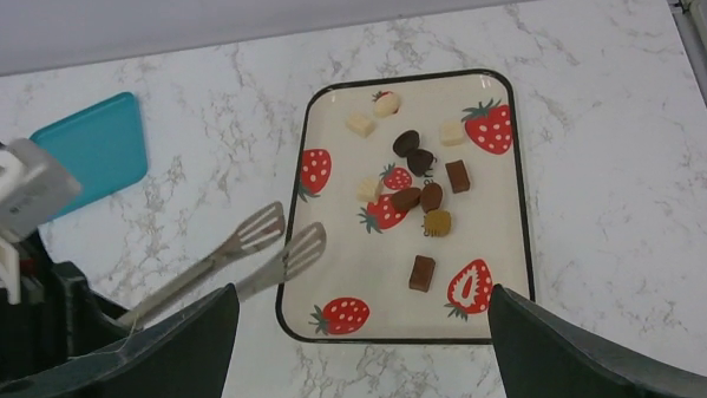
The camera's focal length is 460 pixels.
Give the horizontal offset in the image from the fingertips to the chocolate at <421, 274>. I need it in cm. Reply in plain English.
About 6.1 centimeters right, I think.
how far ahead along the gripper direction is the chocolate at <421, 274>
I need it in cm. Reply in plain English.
Approx. 19.7 centimeters.
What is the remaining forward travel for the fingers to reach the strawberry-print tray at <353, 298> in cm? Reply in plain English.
Approx. 18.9 centimeters.
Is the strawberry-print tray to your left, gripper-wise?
yes
